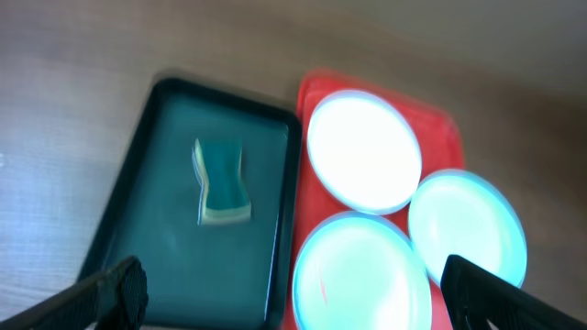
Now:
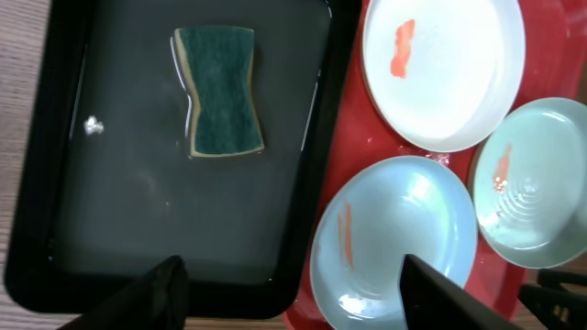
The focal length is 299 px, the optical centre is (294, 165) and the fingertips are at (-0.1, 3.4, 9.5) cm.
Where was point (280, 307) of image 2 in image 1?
out of view
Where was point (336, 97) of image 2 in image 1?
[294, 177]
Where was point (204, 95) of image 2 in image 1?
[212, 178]
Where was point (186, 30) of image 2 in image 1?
[203, 141]
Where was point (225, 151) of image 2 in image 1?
[226, 208]
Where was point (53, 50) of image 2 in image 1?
[130, 154]
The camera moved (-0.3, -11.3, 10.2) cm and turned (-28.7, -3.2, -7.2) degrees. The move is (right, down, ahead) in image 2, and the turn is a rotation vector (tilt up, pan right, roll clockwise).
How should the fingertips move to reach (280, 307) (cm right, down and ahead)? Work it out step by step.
Match in image 1: out of view, so can't triangulate
Depth ~ 23.8 cm
Right of the camera = (x - centre x) * depth / focal length = (280 - 294) * 23.8 / 299 = -1.1 cm
Down from the camera = (y - centre y) * depth / focal length = (307 - 165) * 23.8 / 299 = 11.3 cm
From the fingertips = (right, down, depth) - fingertips = (-1.1, 11.3, 23.8) - (-0.1, 3.4, 9.5) = (-1.0, 7.9, 14.3) cm
Would closing now pinch that exact spot? no
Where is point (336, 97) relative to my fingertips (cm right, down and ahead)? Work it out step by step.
Match in image 1: (294, 177)
Lens distortion: small
Corrected for the turn = (294, 177) rotated by (28.7, 3.2, 7.2) degrees = (321, 18)
Shift in y = 18 - 97 = -79 px
Pixels from centre = 18 - 165 = -147 px
Depth = (focal length * move down - pixels from centre * move ahead) / shift = (299 * (-11.3) - (-147) * 10.2) / (-79) = (-3378.7 - (-1499.4)) / (-79) = -1879.3 / (-79) = 23.8 cm
Right of the camera = (x - centre x) * depth / focal length = (336 - 294) * 23.8 / 299 = 3.3 cm
Down from the camera = (y - centre y) * depth / focal length = (97 - 165) * 23.8 / 299 = -5.4 cm
From the fingertips = (right, down, depth) - fingertips = (3.3, -5.4, 23.8) - (-0.1, 3.4, 9.5) = (3.4, -8.8, 14.3) cm
Would closing now pinch that exact spot? no
